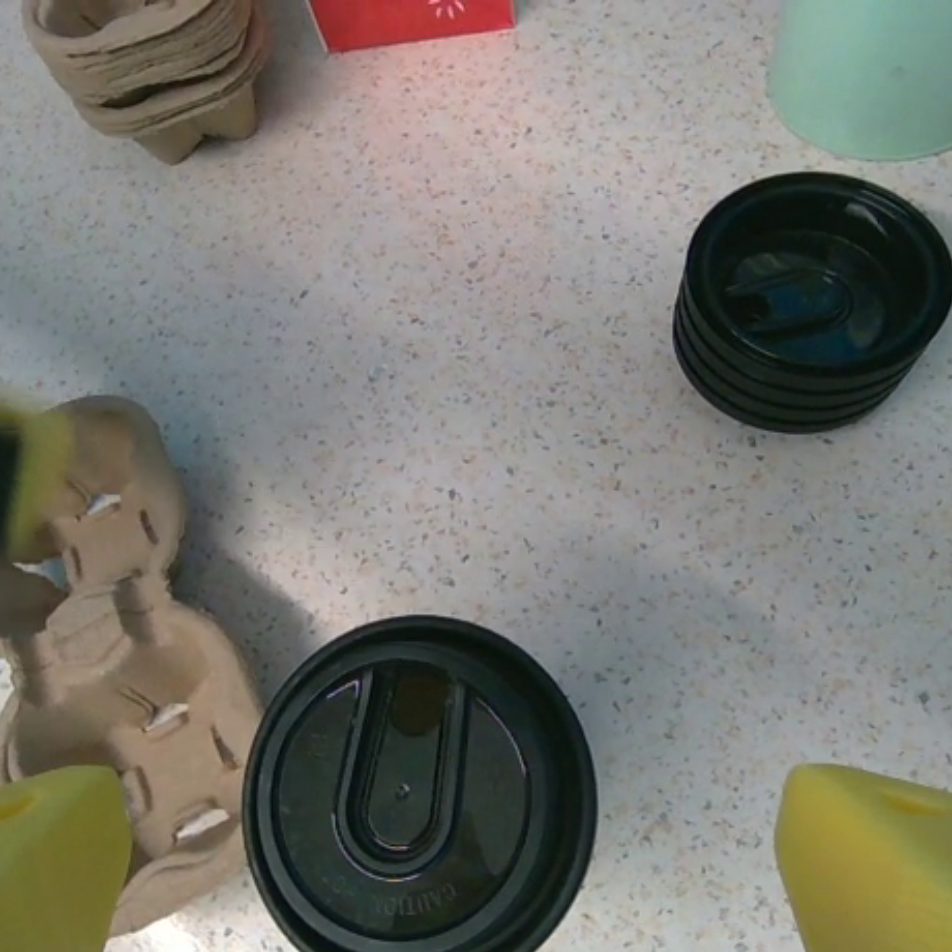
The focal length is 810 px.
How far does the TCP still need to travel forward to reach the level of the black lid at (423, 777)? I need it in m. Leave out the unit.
0.074
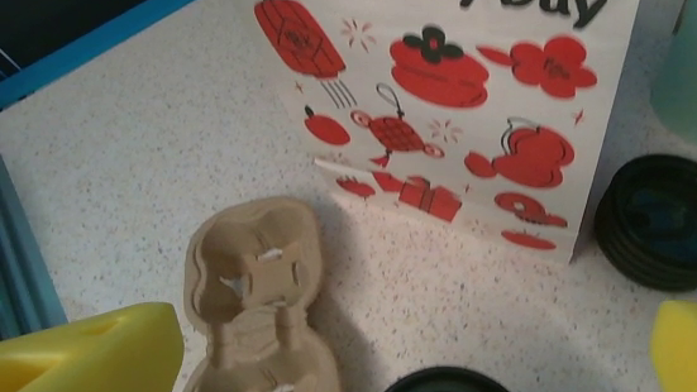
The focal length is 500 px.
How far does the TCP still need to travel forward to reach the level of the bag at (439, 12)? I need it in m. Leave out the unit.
0.162
